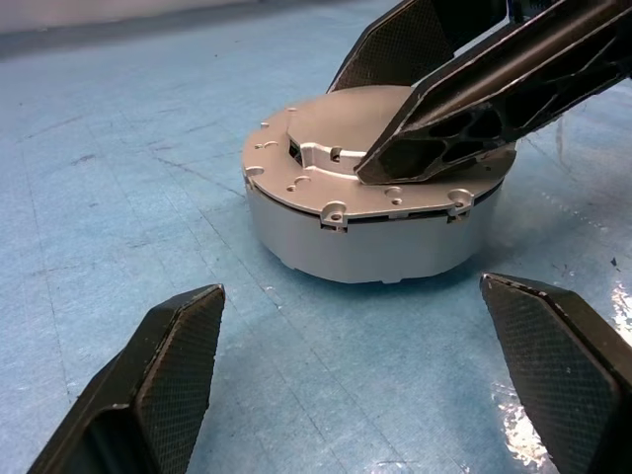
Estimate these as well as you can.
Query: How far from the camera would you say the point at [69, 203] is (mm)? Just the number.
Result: 182
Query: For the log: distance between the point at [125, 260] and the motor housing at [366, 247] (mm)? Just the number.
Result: 98
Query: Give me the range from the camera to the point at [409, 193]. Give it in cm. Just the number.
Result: 10.9
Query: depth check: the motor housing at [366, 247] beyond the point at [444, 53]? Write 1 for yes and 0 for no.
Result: 0
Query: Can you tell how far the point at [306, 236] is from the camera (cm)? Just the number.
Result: 11.6
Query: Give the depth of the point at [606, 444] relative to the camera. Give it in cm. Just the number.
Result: 5.9
